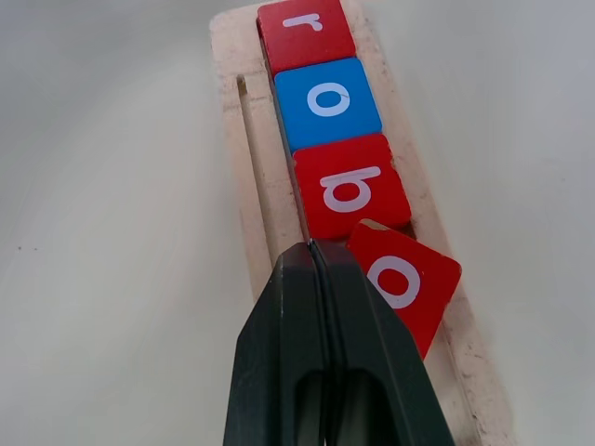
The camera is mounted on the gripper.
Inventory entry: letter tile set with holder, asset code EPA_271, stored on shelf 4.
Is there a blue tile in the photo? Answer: Yes, there is.
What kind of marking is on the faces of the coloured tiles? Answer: White lowercase letters
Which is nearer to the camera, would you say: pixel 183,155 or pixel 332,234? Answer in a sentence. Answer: Looking at pixel 183,155 and pixel 332,234, the camera sits closer to pixel 332,234.
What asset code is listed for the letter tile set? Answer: EPA_271
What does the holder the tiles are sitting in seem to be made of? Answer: Light-coloured wood
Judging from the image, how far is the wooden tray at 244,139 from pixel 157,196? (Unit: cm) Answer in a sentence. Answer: From the wooden tray at 244,139 to pixel 157,196 it is 3.7 cm.
